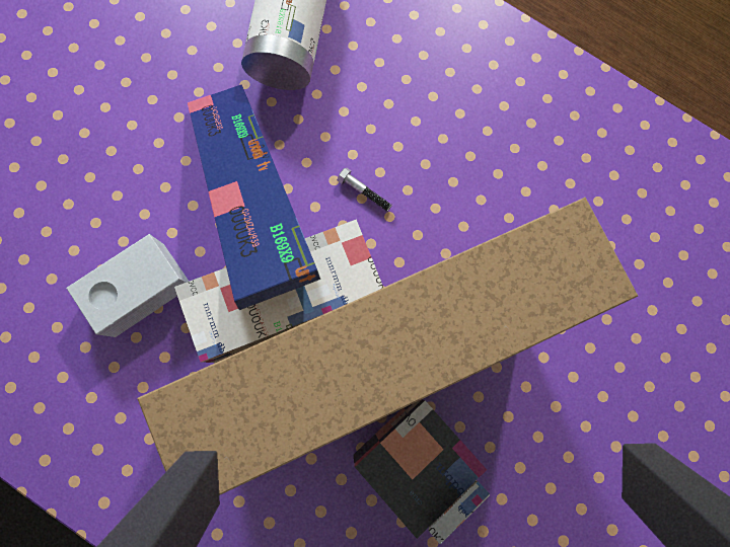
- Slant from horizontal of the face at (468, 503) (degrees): 14
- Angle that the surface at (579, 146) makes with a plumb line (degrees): 90
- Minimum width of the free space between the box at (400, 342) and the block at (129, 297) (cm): 8.2
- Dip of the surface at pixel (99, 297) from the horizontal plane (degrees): 0
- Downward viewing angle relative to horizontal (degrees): 80
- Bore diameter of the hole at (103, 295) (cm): 2.1
